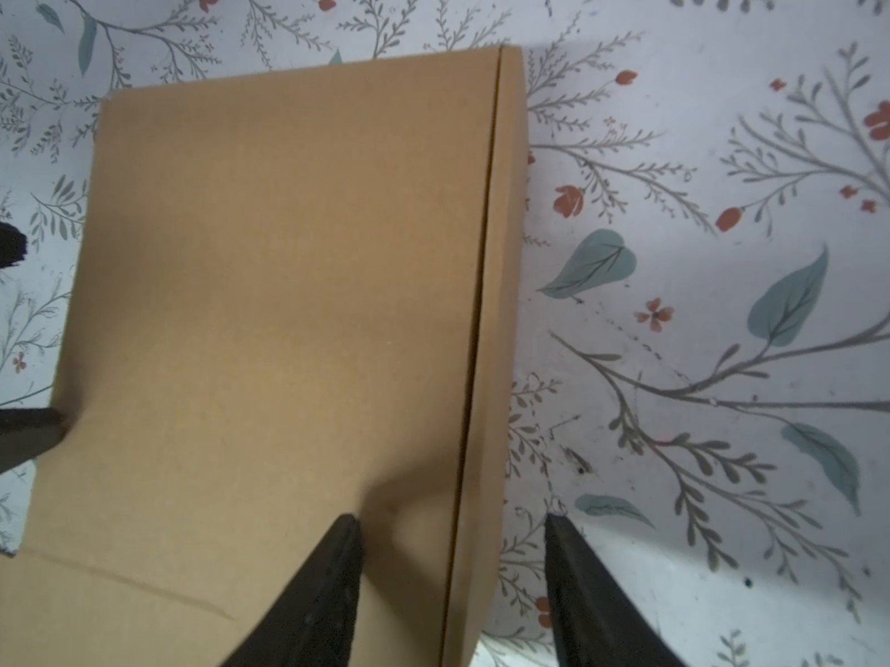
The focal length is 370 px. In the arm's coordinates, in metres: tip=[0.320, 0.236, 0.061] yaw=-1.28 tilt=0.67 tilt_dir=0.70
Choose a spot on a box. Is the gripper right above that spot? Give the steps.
Box: at (282, 385)
Where the gripper would land: (456, 539)
Offset right in the picture ~ -0.047 m
Offset up in the picture ~ 0.036 m
Picture right, in the arm's axes = (cos(yaw), sin(yaw)) = (cos(-1.28), sin(-1.28)) = (0.287, -0.958)
Picture up, in the arm's axes = (-sin(yaw), cos(yaw)) = (0.958, 0.287)
Move = offset right * picture right + offset up * picture up = -0.047 * (0.287, -0.958) + 0.036 * (0.958, 0.287) = (0.021, 0.055) m
New position = tip + move = (0.320, 0.236) + (0.021, 0.055) = (0.341, 0.291) m
Distance to move = sqrt(0.021**2 + 0.055**2) = 0.059 m
Lined up (within 0.02 m)? 0.059 >= 0.02, so no
